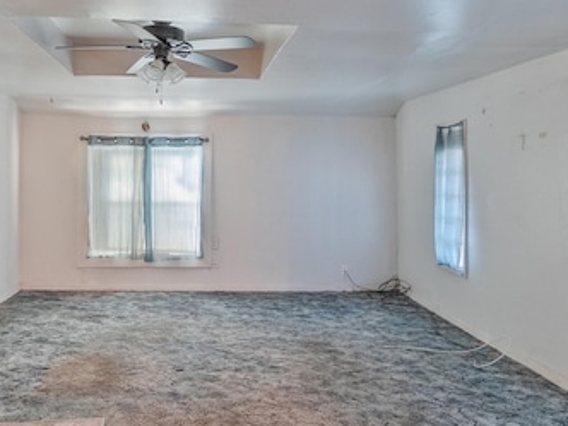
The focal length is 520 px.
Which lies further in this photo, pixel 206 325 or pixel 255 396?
pixel 206 325

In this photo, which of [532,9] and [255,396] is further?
[255,396]

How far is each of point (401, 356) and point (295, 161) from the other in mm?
2792

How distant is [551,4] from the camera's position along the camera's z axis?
245 centimetres

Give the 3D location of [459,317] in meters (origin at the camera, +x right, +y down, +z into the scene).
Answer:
(1.51, 0.90, 4.99)

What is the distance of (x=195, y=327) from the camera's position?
4.69m

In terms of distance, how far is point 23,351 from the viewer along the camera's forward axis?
3829mm

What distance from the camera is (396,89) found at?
16.2 ft

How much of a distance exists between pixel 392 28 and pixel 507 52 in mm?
1110

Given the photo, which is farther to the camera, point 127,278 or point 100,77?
point 127,278

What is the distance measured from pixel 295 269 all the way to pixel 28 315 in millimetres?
3039

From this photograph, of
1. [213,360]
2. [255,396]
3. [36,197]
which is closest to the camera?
[255,396]

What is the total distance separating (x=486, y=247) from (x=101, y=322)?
133 inches

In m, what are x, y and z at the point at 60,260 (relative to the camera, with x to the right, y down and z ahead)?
(-2.66, 0.57, 5.92)

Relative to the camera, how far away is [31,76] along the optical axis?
383 centimetres

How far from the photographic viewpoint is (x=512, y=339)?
165 inches

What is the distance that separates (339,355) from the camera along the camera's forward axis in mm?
4150

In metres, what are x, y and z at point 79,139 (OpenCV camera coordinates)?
(-2.43, -0.87, 5.81)

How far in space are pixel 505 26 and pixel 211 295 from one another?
13.7 ft

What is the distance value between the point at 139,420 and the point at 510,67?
11.4 ft

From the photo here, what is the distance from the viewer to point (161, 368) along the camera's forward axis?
366 cm

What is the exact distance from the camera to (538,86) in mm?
3761

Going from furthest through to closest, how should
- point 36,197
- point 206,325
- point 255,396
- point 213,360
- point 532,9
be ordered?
point 36,197, point 206,325, point 213,360, point 255,396, point 532,9
